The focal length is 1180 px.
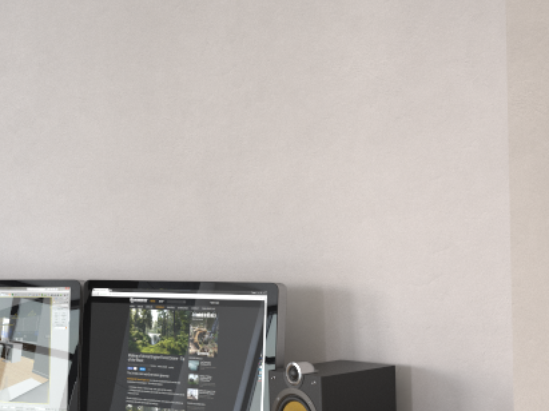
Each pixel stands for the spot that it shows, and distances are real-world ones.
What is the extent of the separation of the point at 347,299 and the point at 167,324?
1.66ft

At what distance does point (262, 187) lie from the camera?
317 centimetres

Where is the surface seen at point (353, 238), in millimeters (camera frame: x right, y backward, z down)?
(200, -3010, 83)

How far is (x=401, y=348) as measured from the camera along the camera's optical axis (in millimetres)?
2930

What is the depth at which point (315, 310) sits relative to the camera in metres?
3.08

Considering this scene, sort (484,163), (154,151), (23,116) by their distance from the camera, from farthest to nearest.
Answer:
(23,116) > (154,151) > (484,163)

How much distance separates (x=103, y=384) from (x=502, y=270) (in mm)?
1208

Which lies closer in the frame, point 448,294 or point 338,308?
point 448,294

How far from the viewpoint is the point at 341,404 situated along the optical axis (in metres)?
2.76

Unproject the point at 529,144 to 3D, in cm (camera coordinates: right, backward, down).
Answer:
(45, -209, -11)

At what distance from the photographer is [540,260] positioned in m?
2.08

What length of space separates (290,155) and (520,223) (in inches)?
43.5

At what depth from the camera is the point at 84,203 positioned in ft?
11.6

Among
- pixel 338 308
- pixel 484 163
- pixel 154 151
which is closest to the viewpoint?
pixel 484 163

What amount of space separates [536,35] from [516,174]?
0.25 meters

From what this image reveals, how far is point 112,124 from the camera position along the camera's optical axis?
3.47 m

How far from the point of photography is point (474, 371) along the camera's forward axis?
9.23ft

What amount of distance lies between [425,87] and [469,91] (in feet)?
0.40

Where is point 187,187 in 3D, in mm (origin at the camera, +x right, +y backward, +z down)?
(-236, -3319, -48)

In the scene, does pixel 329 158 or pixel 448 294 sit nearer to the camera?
pixel 448 294

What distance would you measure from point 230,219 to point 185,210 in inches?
6.2

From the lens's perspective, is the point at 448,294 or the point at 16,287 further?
the point at 16,287

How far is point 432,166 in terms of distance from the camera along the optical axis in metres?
2.88
